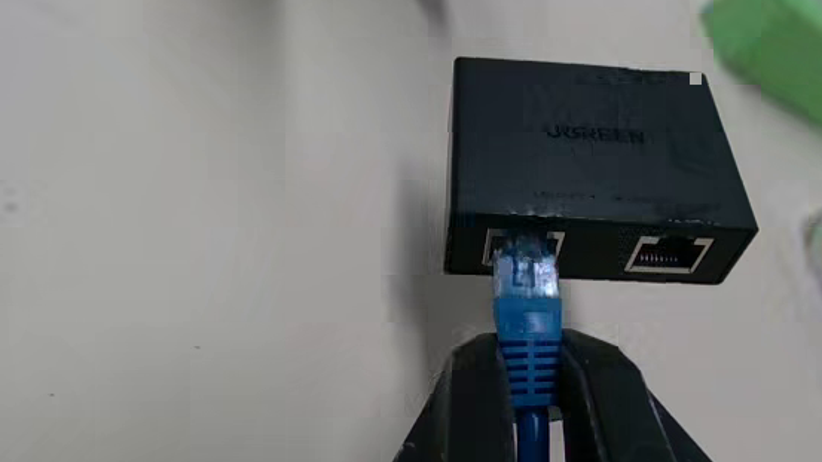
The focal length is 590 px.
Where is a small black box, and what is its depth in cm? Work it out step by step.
Pixel: (605, 161)
Opposite edges: (450, 165), (739, 178)
Apparent size = sqrt((739 - 450)**2 + (178 - 165)**2) = 289 px
Actual size ~ 5.4 cm
Depth = focal length * actual size / apparent size = 590 * 5.4 / 289 = 11.0 cm
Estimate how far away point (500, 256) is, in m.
0.102
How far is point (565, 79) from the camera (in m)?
0.119
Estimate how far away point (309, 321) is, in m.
0.127
